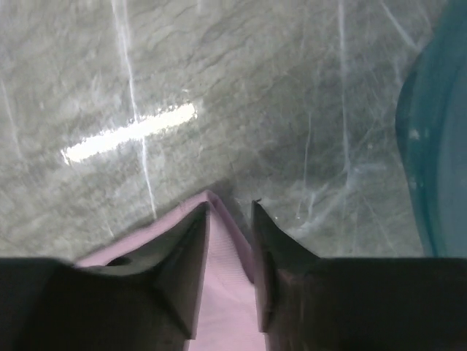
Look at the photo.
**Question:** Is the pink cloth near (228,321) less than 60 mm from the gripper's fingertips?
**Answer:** Nope

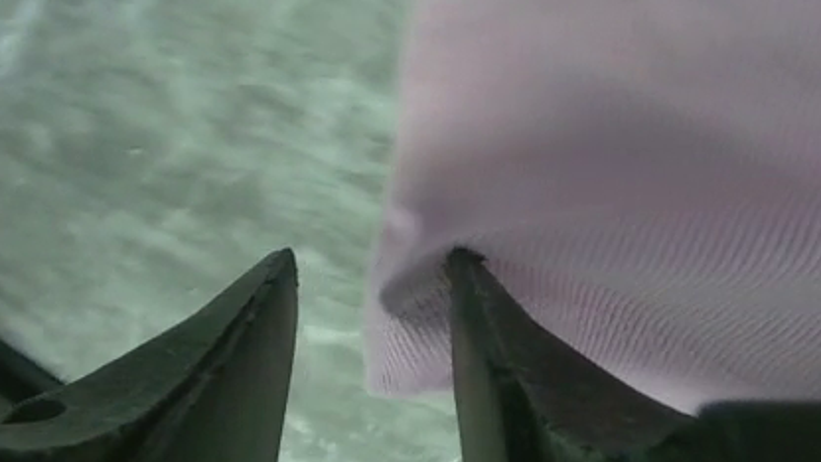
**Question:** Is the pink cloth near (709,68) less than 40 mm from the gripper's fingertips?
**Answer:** Nope

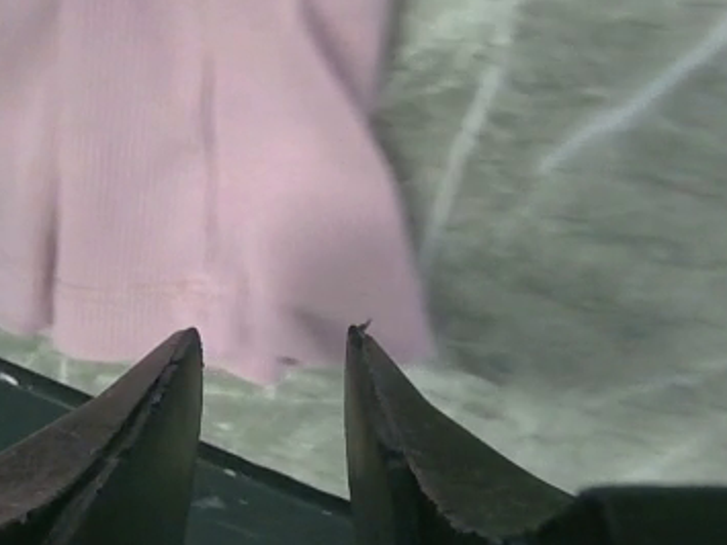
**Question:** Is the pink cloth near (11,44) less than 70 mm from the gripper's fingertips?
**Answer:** Nope

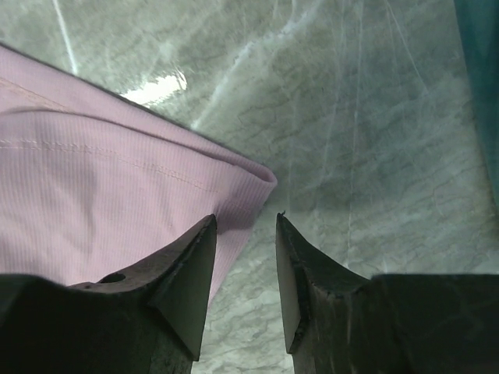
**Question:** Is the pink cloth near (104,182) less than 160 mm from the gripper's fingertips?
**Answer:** Yep

